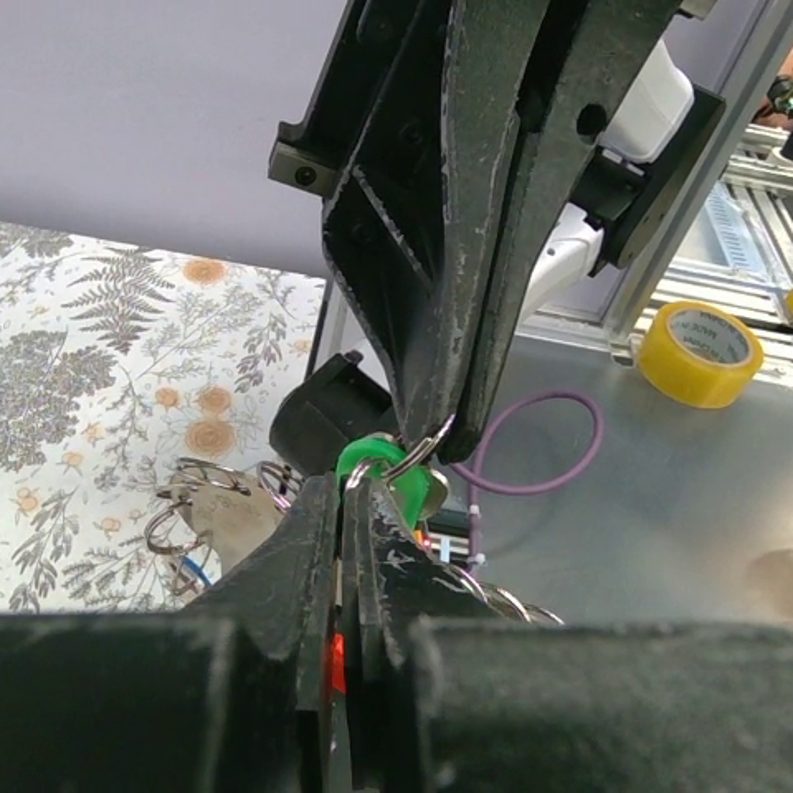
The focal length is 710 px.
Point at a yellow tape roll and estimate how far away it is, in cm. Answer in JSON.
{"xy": [702, 351], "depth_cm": 70.4}
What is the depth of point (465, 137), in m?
0.145
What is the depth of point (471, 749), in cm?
3.0
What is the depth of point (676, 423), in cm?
66.1
